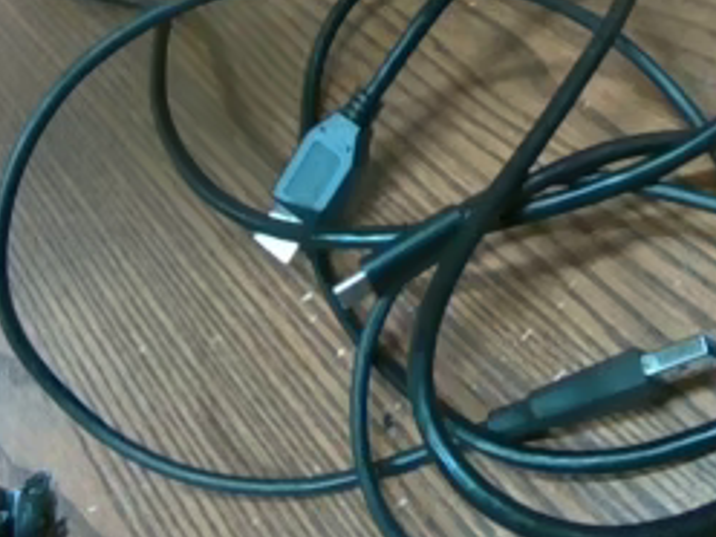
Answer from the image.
how far is the point at (x=142, y=255) from the point at (x=448, y=356) in real life
(Unit: inches)
Answer: 4.3
how far is the point at (x=359, y=44) from the point at (x=180, y=480) in real life
(Unit: inches)
Answer: 5.1
how far is the point at (x=212, y=382) from the point at (x=105, y=15) in real life
(Unit: inches)
Answer: 6.7
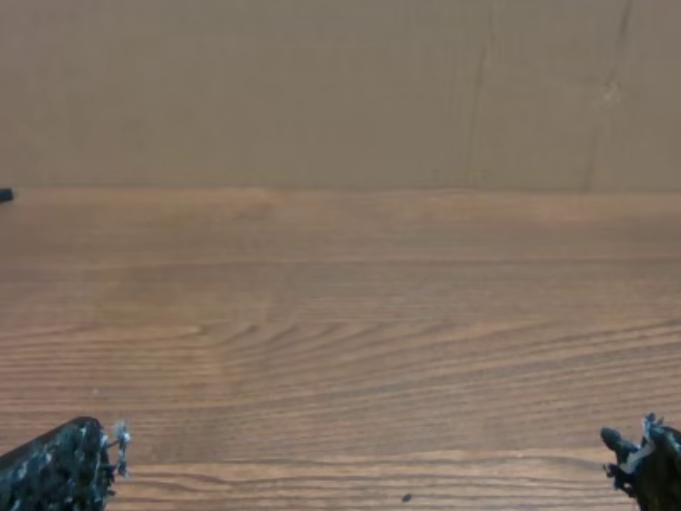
how far is the point at (x=356, y=159) from the point at (x=230, y=469) in real life
(Unit: inches)
Answer: 15.4
how far is the point at (x=12, y=225) from the point at (x=231, y=90) in real life
(Unit: inches)
Answer: 9.7
how far is the point at (x=594, y=83) from the point at (x=149, y=494) in real life
(Unit: inches)
Answer: 22.1
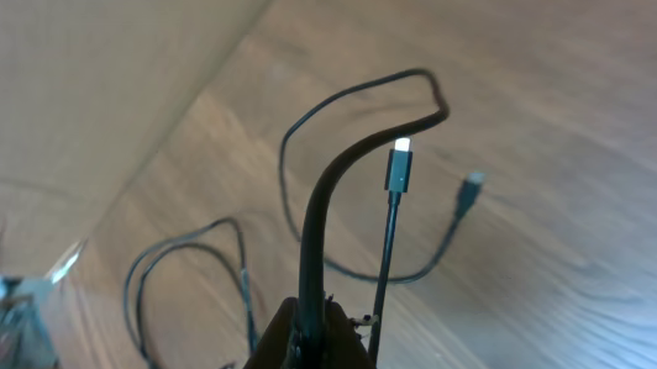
how far is the point at (x=568, y=193) from the point at (x=217, y=231) in real life
(Unit: inches)
Answer: 14.8
how far is the point at (x=322, y=133) from the point at (x=0, y=130) in real life
(Unit: inches)
Answer: 13.8
how far is the point at (x=514, y=170) from the point at (x=456, y=6) in real life
(Unit: inches)
Answer: 7.5
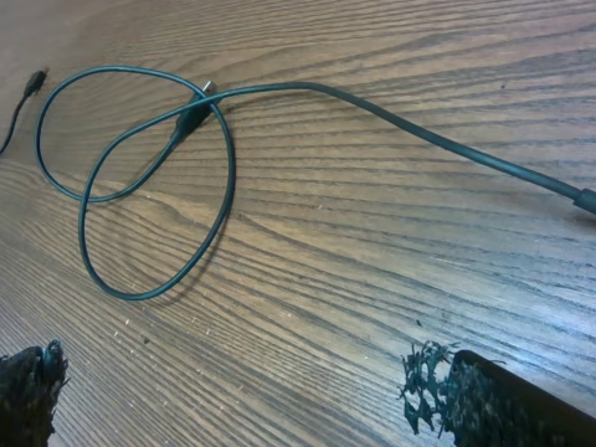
how far is the point at (x=253, y=390) from the point at (x=73, y=298) in real life
(Unit: inches)
Answer: 6.5
how far is the point at (x=185, y=386) from the point at (x=162, y=297) in real life
(Unit: inches)
Answer: 2.2
how far is the point at (x=106, y=123) from the point at (x=133, y=363) in real life
(Unit: inches)
Answer: 8.9
